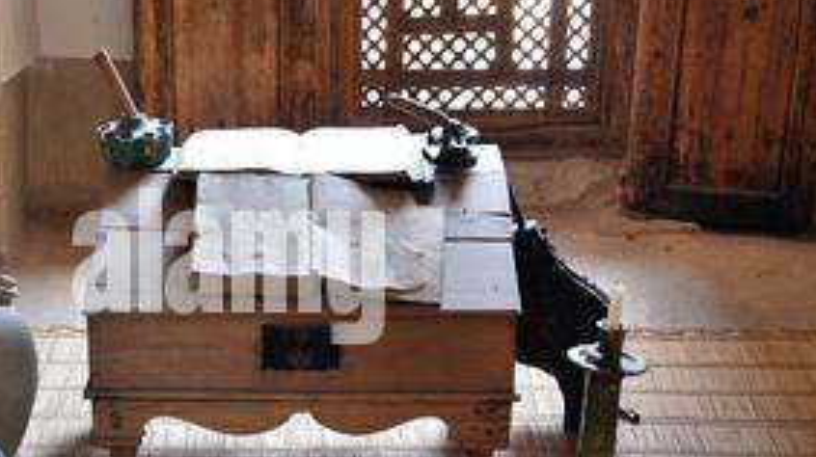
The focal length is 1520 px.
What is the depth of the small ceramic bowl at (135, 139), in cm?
308.6
